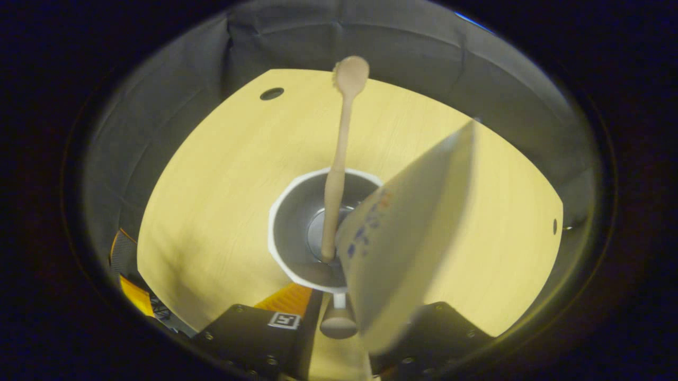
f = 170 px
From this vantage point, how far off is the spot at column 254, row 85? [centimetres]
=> 32.0 centimetres
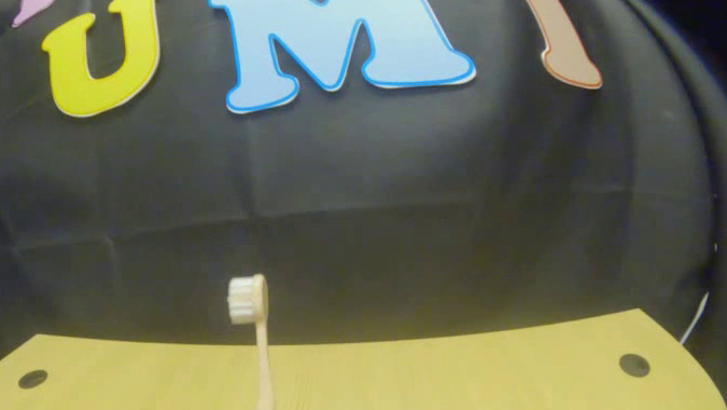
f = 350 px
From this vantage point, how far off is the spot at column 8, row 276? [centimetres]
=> 45.3 centimetres
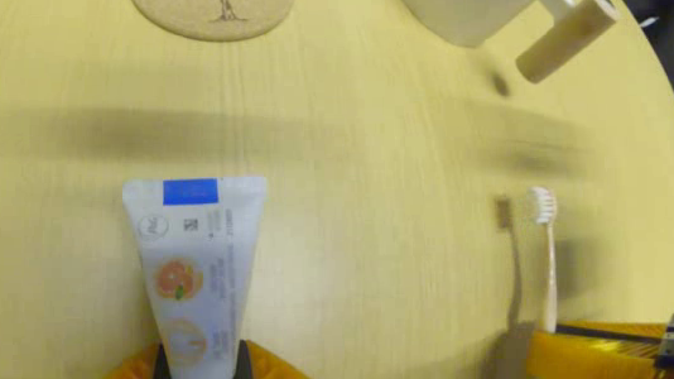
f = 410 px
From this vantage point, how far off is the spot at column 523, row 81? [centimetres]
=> 28.6 centimetres
